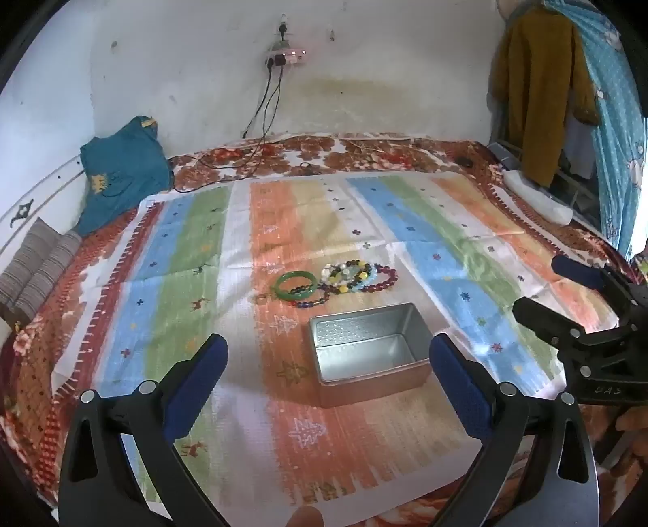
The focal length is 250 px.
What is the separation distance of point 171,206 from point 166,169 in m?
0.269

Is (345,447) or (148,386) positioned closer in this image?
(148,386)

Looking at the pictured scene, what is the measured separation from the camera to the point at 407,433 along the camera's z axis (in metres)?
0.230

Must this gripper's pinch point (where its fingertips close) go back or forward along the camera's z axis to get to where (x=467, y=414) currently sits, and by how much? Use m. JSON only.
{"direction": "back", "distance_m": 0.064}

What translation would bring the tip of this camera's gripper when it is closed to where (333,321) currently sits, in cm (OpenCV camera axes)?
(0.6, 3.1, 17.1)

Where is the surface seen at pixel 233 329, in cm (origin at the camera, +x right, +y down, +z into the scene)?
(-14.1, 9.2, 34.1)

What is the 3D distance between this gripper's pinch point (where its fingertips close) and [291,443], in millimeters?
189

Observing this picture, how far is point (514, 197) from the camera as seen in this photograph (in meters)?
0.823

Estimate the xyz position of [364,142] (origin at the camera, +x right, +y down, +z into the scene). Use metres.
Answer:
(0.159, -0.545, 0.987)

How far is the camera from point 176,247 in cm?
49.1

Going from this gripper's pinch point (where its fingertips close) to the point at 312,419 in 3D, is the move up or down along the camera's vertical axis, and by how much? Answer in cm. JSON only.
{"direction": "down", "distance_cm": 14.3}

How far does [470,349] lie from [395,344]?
0.122 meters

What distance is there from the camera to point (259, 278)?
0.435 meters

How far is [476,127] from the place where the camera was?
106.8cm

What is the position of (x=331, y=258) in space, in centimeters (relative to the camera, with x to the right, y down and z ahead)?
(0.7, -1.7, 48.2)

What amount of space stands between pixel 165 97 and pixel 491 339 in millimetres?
1365

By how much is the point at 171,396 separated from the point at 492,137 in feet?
5.532

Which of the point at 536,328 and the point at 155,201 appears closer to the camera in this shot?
the point at 536,328

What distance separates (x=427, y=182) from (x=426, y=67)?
656 millimetres

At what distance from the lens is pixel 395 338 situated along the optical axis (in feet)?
1.114

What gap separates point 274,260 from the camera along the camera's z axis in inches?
18.64

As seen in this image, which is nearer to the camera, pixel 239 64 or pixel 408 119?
pixel 239 64

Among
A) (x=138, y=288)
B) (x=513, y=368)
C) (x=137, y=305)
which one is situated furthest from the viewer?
(x=138, y=288)

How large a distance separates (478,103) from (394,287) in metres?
1.305

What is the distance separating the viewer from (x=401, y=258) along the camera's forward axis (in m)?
0.489

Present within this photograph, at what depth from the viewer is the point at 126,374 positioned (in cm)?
25.2

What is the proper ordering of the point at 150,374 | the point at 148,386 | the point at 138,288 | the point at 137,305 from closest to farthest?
the point at 148,386
the point at 150,374
the point at 137,305
the point at 138,288
